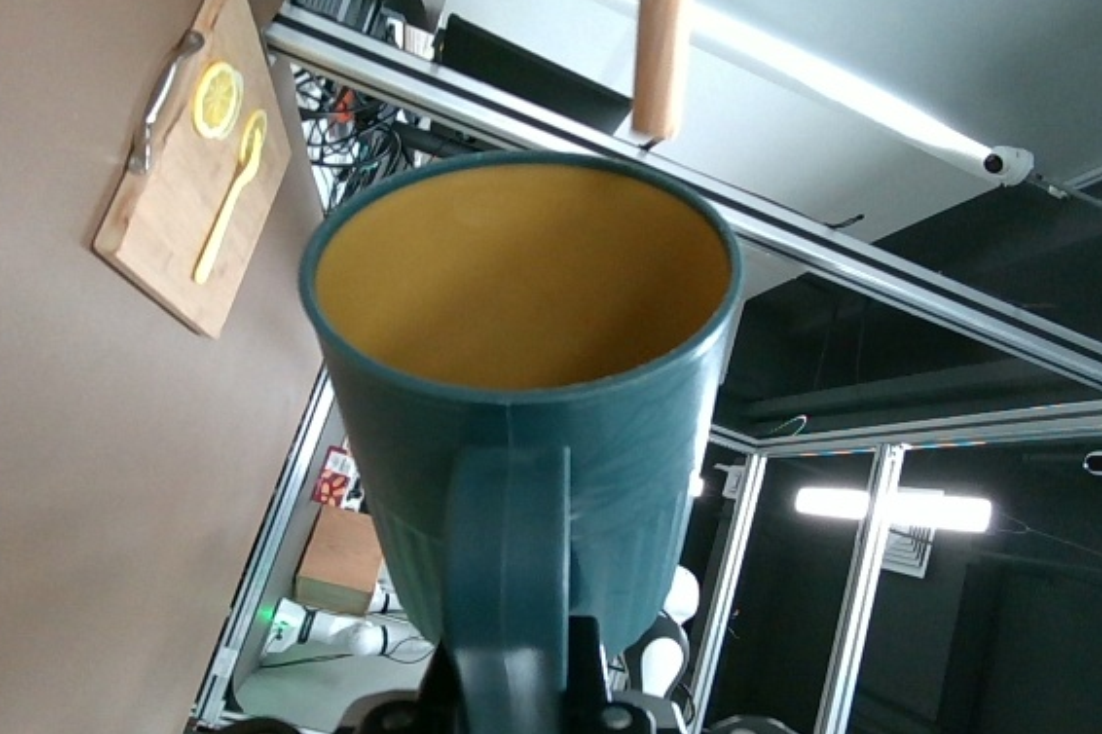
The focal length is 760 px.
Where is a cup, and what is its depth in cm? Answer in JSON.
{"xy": [520, 314], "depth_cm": 18.2}
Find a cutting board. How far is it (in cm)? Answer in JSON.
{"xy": [162, 213], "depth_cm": 58.2}
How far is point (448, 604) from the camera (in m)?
0.110
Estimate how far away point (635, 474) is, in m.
0.130
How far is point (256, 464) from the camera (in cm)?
147.0
